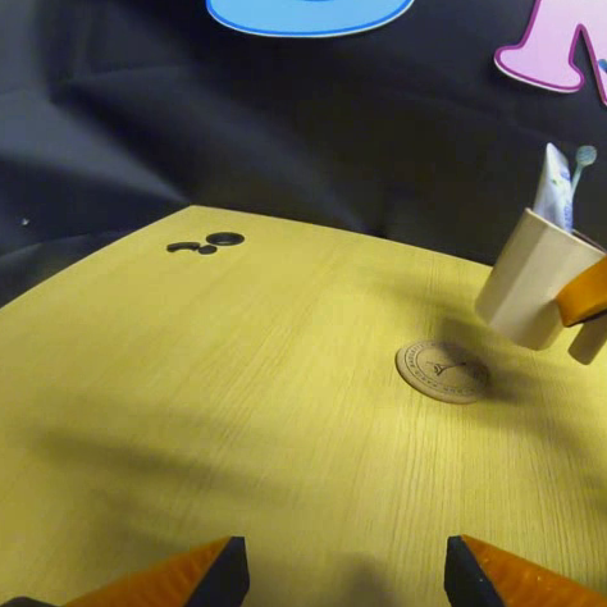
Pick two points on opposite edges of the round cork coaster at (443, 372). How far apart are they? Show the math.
True span: about 9.2 cm
Edge pixels: (399, 349), (488, 393)
Span in pixels = sqrt((488 - 399)^2 + (393 - 349)^2) = 99 px
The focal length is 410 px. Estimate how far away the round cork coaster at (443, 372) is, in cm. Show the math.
Depth = focal length * true span / span in pixels = 410 * 9.2 / 99 = 38.1 cm
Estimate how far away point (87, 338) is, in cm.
30.9
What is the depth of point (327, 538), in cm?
21.2
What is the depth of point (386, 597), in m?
0.185
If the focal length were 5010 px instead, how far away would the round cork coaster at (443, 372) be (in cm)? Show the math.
Depth = focal length * true span / span in pixels = 5010 * 9.2 / 99 = 465.6 cm
